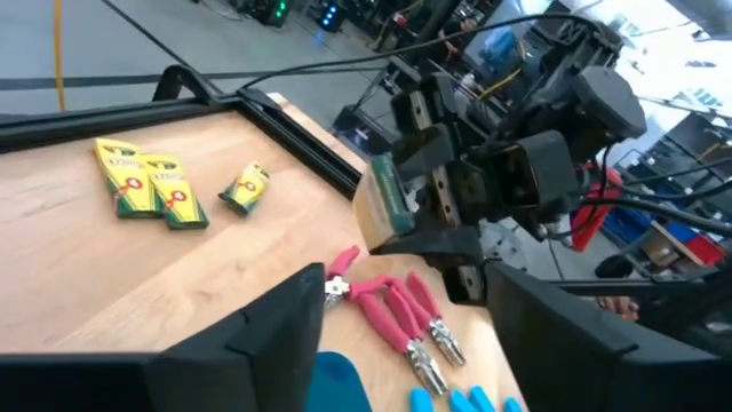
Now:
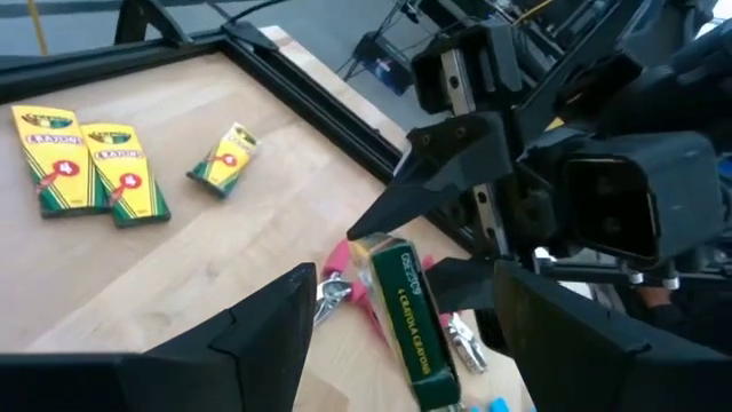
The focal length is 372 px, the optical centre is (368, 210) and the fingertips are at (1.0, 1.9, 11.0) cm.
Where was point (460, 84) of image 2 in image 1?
[422, 111]
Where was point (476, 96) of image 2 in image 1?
[432, 119]
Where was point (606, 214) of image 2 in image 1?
[515, 184]
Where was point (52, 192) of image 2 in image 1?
[126, 199]
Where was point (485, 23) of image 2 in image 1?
[434, 74]
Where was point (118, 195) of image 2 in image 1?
[170, 204]
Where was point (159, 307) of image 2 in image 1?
[203, 287]
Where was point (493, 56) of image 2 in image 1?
[441, 93]
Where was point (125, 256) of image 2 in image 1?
[176, 250]
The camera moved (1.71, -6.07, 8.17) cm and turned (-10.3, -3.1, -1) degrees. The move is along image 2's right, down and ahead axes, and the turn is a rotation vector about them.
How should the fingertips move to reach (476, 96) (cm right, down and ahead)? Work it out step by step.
Same point in image 1: (432, 119)
Lens distortion: small
Without the rotation = (432, 119) rotated by (10.3, 3.1, 1) degrees = (460, 44)
Shift in y = 44 - 96 = -52 px
Pixels from centre = 44 - 210 = -166 px
Depth = (focal length * move down - pixels from centre * move ahead) / shift = (372 * (-6.07) - (-166) * 8.17) / (-52) = (-2258.04 - (-1356.22)) / (-52) = -901.82 / (-52) = 17.3 cm
Right of the camera = (x - centre x) * depth / focal length = (476 - 368) * 17.3 / 372 = 5.0 cm
Down from the camera = (y - centre y) * depth / focal length = (96 - 210) * 17.3 / 372 = -5.3 cm
Offset = (right, down, depth) - fingertips = (5.0, -5.3, 17.3) - (1.0, 1.9, 11.0) = (4.0, -7.2, 6.3) cm
Would the fingertips close on that exact spot? no
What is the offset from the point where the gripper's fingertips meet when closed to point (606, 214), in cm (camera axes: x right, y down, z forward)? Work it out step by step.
Same point in image 1: (515, 184)
Lens distortion: small
Without the rotation = (515, 184) rotated by (10.3, 3.1, 1) degrees = (545, 117)
Shift in y = 117 - 214 = -97 px
Pixels from centre = 117 - 210 = -93 px
Depth = (focal length * move down - pixels from centre * move ahead) / shift = (372 * (-6.07) - (-93) * 8.17) / (-97) = (-2258.04 - (-759.81)) / (-97) = -1498.23 / (-97) = 15.4 cm
Right of the camera = (x - centre x) * depth / focal length = (606 - 368) * 15.4 / 372 = 9.9 cm
Down from the camera = (y - centre y) * depth / focal length = (214 - 210) * 15.4 / 372 = 0.2 cm
Offset = (right, down, depth) - fingertips = (9.9, 0.2, 15.4) - (1.0, 1.9, 11.0) = (8.9, -1.7, 4.4) cm
Would the fingertips close on that exact spot? no
